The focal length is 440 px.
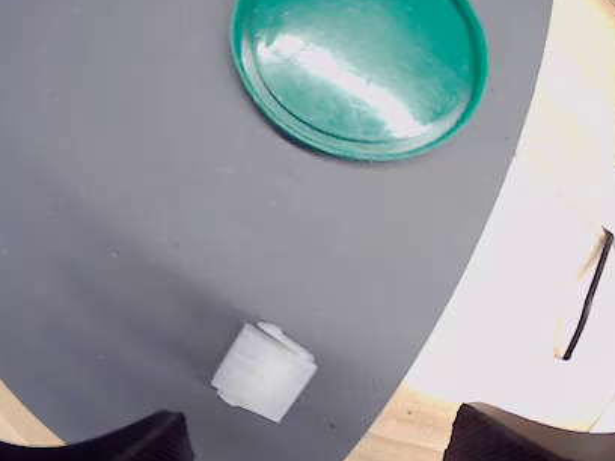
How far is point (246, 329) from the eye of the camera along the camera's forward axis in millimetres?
123

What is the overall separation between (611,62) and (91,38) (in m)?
0.237

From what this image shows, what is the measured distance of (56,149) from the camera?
0.123 m

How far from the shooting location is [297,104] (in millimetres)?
124

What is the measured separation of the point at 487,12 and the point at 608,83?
0.077 m

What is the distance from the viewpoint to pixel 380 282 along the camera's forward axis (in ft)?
0.428

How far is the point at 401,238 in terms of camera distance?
13.1 cm

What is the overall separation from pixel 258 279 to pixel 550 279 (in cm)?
10.7

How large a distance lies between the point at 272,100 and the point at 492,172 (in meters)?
0.076

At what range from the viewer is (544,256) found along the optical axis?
0.442 ft

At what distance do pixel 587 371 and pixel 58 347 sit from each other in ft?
0.753

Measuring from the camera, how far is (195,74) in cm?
12.5

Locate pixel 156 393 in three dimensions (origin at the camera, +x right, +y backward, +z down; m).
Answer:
(-0.053, -0.127, 0.059)

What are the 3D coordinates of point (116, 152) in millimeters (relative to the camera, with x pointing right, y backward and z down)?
(-63, -125, -24)

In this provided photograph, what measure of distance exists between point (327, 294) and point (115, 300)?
0.070 m

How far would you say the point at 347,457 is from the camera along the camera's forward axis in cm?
13.2

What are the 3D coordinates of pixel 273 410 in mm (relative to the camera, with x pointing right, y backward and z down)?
(-11, -119, 56)

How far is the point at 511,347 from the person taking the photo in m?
0.135
